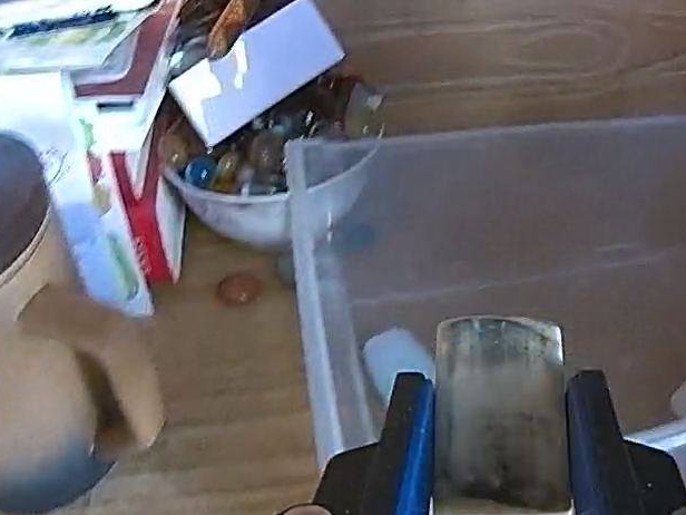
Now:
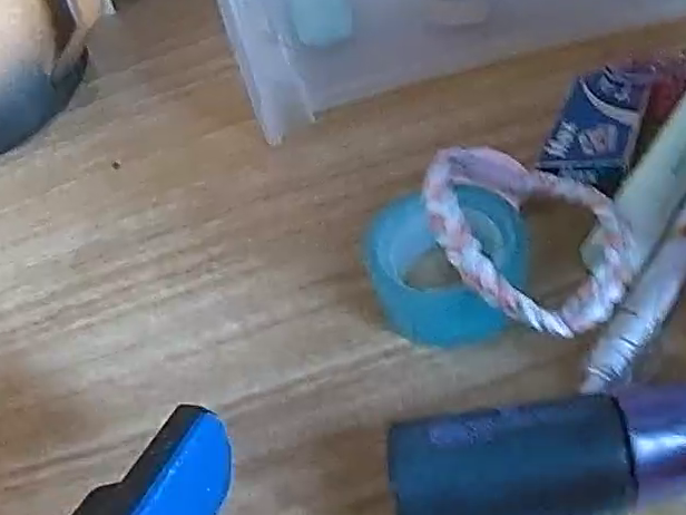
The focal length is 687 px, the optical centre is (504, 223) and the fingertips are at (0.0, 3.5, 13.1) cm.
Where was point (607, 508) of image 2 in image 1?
out of view
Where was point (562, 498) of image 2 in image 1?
out of view
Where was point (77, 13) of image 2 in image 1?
[125, 410]
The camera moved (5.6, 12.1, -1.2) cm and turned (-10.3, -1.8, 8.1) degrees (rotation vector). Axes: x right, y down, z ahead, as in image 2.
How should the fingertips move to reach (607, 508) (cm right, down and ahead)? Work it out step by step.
Match in image 1: out of view, so can't triangulate
Depth by eye ≈ 11.8 cm
Right of the camera ≈ 1.9 cm
Down from the camera ≈ 5.3 cm
Offset = (right, down, depth) − fingertips = (1.9, 5.3, 11.8) − (0.0, 3.5, 13.1) = (1.9, 1.8, -1.3) cm
If I closed now, would that point be between the fingertips? maybe
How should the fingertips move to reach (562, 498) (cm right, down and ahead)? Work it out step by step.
Match in image 1: out of view, so can't triangulate
Depth by eye ≈ 11.6 cm
Right of the camera ≈ 1.1 cm
Down from the camera ≈ 4.9 cm
Offset = (right, down, depth) − fingertips = (1.1, 4.9, 11.6) − (0.0, 3.5, 13.1) = (1.1, 1.4, -1.5) cm
If I closed now, would that point be between the fingertips? maybe
